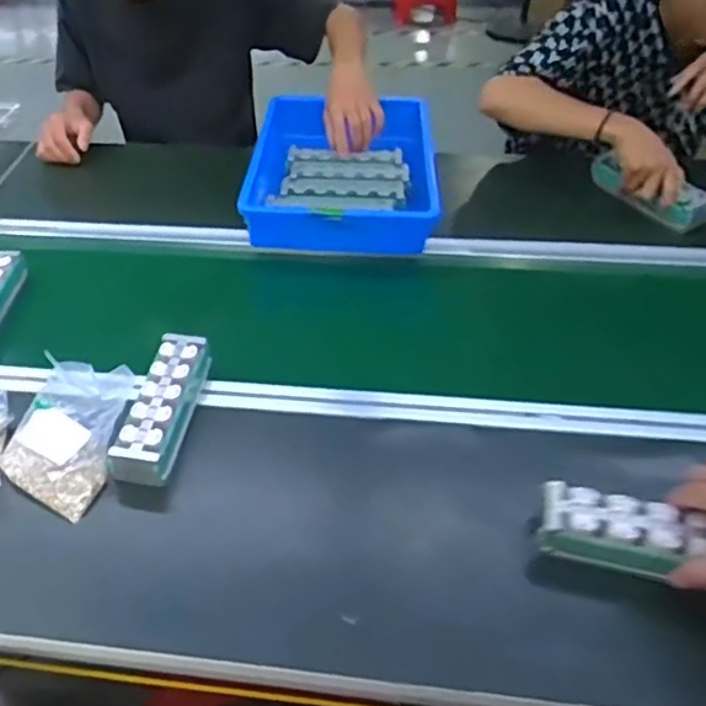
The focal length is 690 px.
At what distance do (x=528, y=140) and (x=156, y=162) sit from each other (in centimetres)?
82.7

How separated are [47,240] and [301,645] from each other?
0.775m

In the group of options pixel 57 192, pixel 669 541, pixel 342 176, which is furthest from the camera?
pixel 57 192

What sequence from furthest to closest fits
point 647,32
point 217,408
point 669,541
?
point 647,32, point 217,408, point 669,541

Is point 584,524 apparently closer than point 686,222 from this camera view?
Yes

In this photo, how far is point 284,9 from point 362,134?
42.2cm

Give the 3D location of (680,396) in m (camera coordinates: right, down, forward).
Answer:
(0.683, 0.094, 1.582)

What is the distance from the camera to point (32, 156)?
4.191ft

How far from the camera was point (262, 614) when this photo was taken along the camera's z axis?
823 millimetres

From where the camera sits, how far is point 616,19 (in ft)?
4.639

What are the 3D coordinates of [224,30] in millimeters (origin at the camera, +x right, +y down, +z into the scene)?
(-283, -698, 1477)

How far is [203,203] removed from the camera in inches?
54.56

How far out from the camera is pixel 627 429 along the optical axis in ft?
2.770

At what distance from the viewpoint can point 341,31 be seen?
142.4cm

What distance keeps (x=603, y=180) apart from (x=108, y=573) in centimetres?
104.0

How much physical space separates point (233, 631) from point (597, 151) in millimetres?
1219

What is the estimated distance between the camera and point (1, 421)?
0.756 m

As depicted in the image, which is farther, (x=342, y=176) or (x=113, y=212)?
(x=113, y=212)

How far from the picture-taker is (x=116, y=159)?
4.398ft

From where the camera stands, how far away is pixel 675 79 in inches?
59.53

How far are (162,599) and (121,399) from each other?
25.9 cm

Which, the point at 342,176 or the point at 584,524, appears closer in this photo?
the point at 584,524

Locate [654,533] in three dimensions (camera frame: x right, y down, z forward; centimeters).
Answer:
(27.2, 16.6, 68.0)
